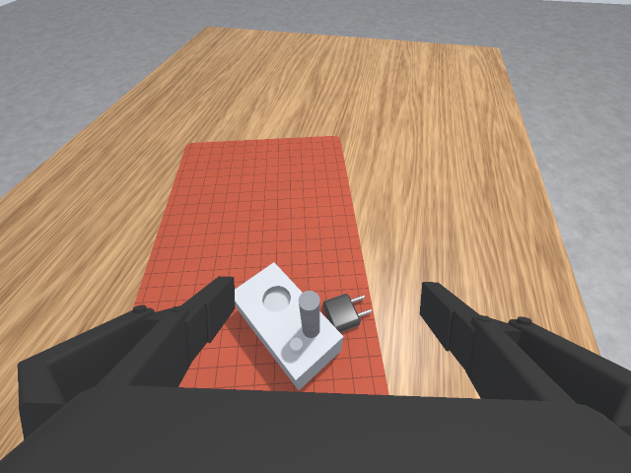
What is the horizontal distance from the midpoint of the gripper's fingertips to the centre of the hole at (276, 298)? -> 83 mm
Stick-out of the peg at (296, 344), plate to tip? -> 14 mm
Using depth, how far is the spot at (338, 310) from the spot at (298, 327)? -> 63 mm
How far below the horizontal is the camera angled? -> 53°
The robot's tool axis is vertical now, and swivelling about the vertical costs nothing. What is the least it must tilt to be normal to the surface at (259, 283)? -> 0°
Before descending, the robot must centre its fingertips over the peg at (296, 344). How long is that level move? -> 29 mm
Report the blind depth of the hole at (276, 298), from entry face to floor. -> 10 mm
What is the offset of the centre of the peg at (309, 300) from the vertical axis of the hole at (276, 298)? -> 50 mm
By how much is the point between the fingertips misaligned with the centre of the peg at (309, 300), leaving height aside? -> 35 mm
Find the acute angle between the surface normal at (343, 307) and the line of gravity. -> 0°
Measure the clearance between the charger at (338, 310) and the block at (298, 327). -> 7 mm
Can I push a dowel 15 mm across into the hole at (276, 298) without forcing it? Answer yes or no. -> yes
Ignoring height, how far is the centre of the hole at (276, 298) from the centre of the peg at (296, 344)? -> 58 mm
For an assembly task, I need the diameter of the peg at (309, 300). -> 18 mm
